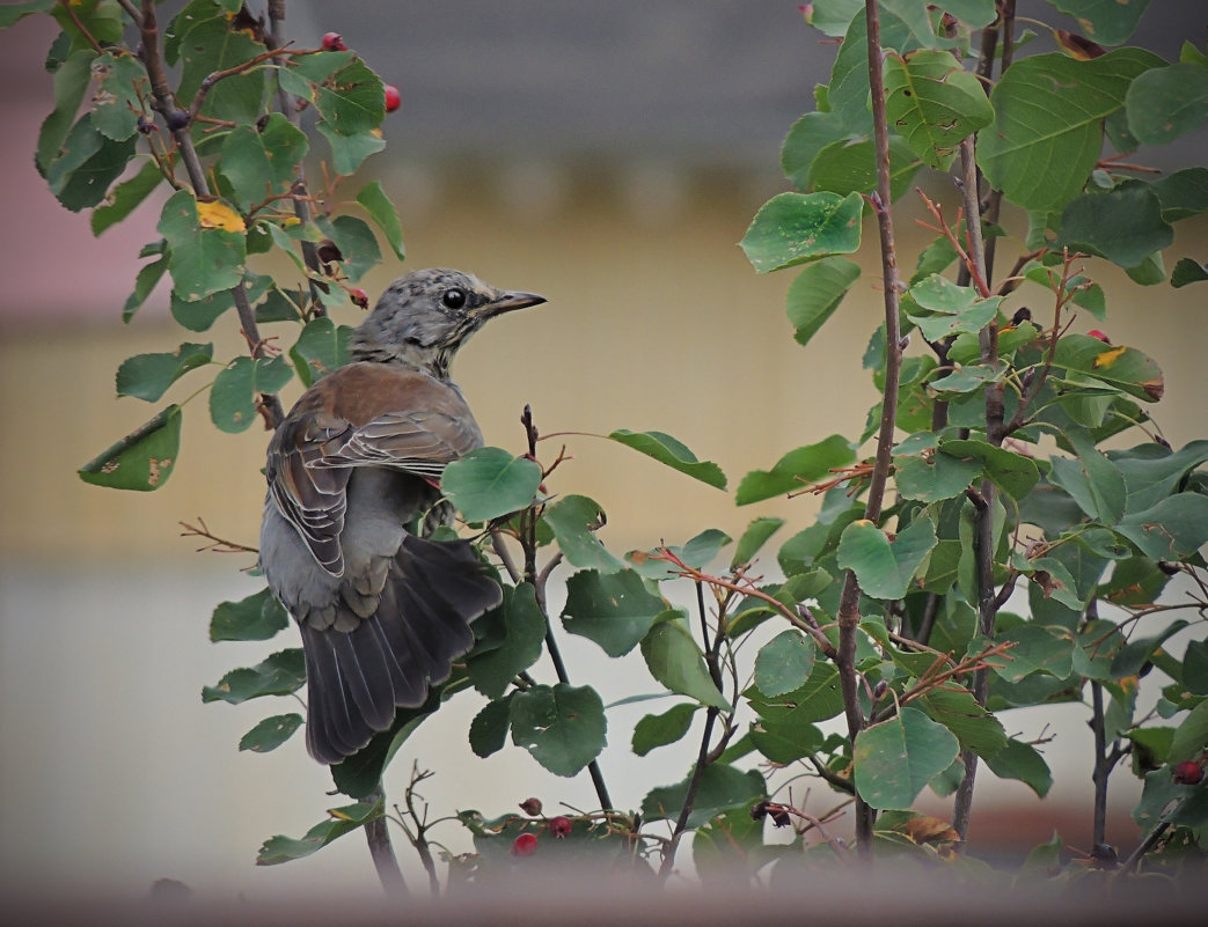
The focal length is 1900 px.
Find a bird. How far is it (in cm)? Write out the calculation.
Position in the image: (378, 510)
Edges: (342, 760), (415, 272)
Size in pixels = √((415 − 342)² + (760 − 272)²) = 493 px
Real size ≈ 23.8 cm
Distance = focal length × real size ÷ size in pixels = 1900 × 23.8 ÷ 493 = 91.7 cm
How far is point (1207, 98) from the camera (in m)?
0.73
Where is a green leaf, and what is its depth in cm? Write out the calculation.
Position in the image: (1055, 123)
Edges: (1000, 189), (1120, 49)
Size in pixels = √((1120 − 1000)² + (189 − 49)²) = 184 px
Real size ≈ 7.3 cm
Distance = focal length × real size ÷ size in pixels = 1900 × 7.3 ÷ 184 = 75.4 cm
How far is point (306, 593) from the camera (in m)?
0.89
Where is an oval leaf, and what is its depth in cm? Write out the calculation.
Position in the image: (803, 229)
Edges: (740, 247), (863, 212)
Size in pixels = √((863 − 740)² + (247 − 212)²) = 128 px
Real size ≈ 4.5 cm
Distance = focal length × real size ÷ size in pixels = 1900 × 4.5 ÷ 128 = 66.8 cm
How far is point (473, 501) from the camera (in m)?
0.72
